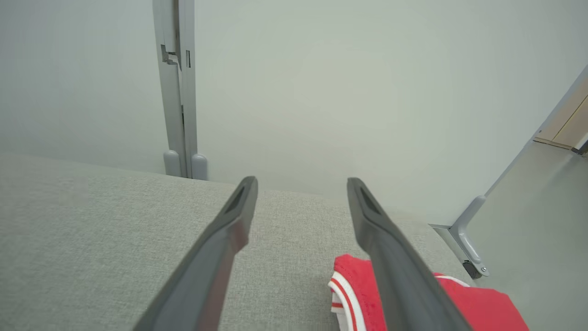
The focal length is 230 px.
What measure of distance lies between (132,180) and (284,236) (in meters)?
0.24

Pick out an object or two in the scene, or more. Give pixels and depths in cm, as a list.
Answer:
- grey upright post (179, 87): 53.4 cm
- garment (356, 287): 18.4 cm

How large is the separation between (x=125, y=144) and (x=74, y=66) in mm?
204

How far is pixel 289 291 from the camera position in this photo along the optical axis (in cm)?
23.3

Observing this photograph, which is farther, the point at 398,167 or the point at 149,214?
the point at 398,167

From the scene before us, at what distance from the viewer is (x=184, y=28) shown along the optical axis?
0.47 m

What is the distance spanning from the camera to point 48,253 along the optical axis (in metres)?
0.21

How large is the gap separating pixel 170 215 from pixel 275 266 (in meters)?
0.15

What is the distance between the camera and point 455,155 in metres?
0.68

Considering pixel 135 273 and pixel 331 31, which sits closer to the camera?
pixel 135 273

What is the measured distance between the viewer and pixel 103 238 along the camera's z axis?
23.5cm

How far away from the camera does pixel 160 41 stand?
0.48 m

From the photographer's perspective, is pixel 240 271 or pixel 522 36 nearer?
pixel 240 271

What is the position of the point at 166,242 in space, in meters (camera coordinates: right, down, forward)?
(-0.138, 0.086, 0.248)

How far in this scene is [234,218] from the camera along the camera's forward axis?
0.263 ft

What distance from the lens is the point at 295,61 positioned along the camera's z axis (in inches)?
20.24

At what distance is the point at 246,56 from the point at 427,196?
708 millimetres

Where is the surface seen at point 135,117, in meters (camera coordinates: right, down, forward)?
(-0.396, -0.116, 0.564)
